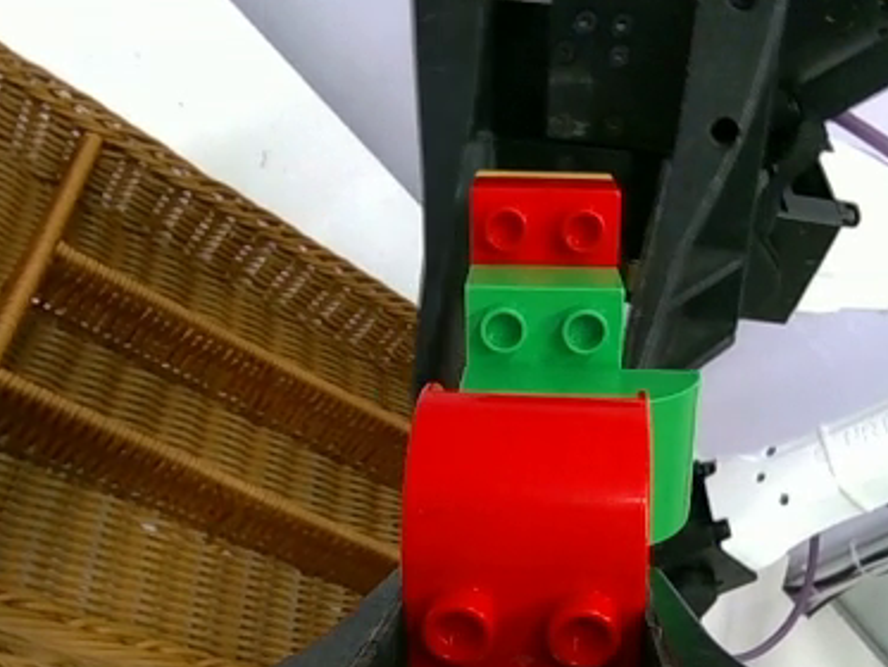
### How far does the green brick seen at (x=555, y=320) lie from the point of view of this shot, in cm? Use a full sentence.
Measured from the camera, the green brick seen at (x=555, y=320) is 15 centimetres away.

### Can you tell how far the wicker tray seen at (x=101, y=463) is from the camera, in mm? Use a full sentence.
The distance from the camera to the wicker tray seen at (x=101, y=463) is 432 millimetres.

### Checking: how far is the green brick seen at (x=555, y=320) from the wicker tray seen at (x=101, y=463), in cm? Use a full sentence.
The Euclidean distance from the green brick seen at (x=555, y=320) to the wicker tray seen at (x=101, y=463) measures 36 centimetres.

